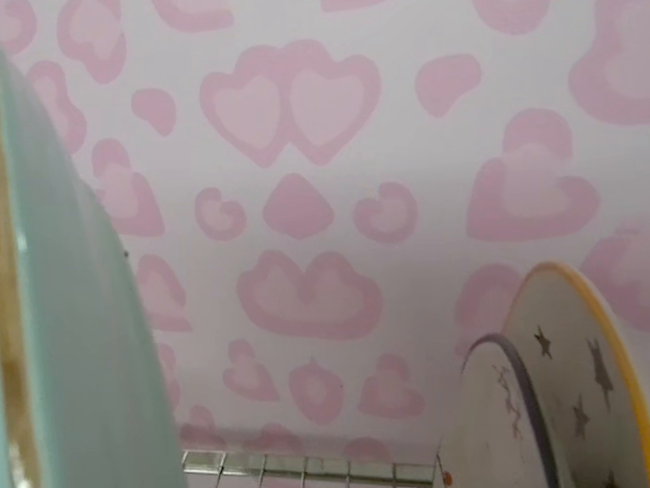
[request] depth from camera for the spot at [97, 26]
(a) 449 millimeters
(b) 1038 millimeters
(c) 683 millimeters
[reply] (a) 449 millimeters
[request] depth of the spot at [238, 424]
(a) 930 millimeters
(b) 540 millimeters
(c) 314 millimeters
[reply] (b) 540 millimeters
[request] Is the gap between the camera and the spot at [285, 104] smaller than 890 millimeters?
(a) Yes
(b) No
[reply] (a) Yes
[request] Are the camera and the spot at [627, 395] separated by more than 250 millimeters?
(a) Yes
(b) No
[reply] (b) No
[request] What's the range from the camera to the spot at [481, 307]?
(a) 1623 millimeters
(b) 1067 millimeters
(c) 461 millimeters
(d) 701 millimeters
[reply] (c) 461 millimeters
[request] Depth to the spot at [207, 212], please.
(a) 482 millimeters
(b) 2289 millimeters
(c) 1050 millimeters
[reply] (a) 482 millimeters
